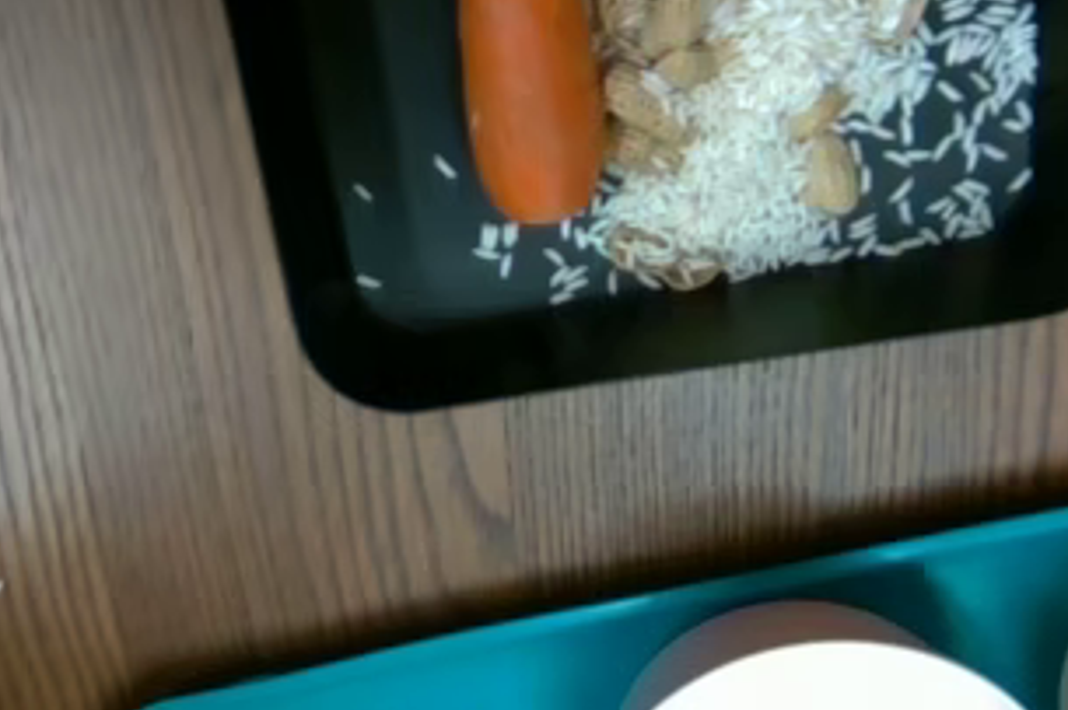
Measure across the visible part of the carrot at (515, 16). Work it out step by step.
Physical size ≈ 2.7 cm
Opposite edges: (462, 22), (587, 8)
Size in the image = √((587 - 462)² + (22 - 8)²) = 126 px
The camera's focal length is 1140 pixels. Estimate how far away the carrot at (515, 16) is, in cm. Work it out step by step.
Depth = focal length · physical size / size in the image = 1140 · 2.7 / 126 = 24.4 cm
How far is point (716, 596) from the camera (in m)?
0.31
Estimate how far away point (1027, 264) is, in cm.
26.3
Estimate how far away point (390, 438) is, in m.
0.31
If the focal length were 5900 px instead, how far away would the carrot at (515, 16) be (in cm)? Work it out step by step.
Depth = focal length · physical size / size in the image = 5900 · 2.7 / 126 = 126.4 cm
